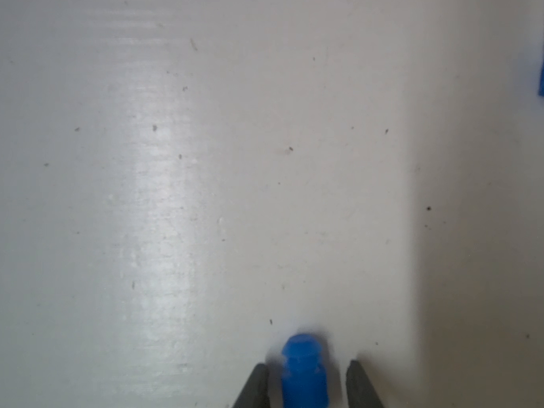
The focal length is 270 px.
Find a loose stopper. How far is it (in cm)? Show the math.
Pixel: (304, 378)
Edges: (281, 377), (326, 374)
Size in pixels = sqrt((326 - 281)^2 + (377 - 374)^2) = 45 px
Actual size ≈ 1.5 cm
Distance = focal length * actual size / size in pixels = 270 * 1.5 / 45 = 9.0 cm
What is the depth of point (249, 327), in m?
0.098
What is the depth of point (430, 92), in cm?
9.7
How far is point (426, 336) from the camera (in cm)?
10.0
